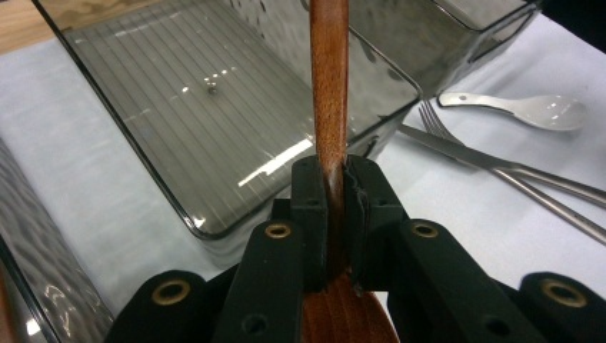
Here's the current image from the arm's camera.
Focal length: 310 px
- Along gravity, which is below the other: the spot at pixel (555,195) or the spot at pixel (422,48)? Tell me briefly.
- The one that's lower is the spot at pixel (555,195).
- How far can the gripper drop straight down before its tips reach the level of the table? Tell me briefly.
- The tool tip's height over the table is 107 mm.
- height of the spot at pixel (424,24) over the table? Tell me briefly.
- The spot at pixel (424,24) is 56 mm above the table.
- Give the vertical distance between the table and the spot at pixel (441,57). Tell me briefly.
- Measured up from the table, the spot at pixel (441,57) is at 43 mm.
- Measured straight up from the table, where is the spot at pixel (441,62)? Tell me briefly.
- Relative to the table, the height of the spot at pixel (441,62) is 40 mm.
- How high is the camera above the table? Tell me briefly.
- The lens's height over the table is 209 mm.
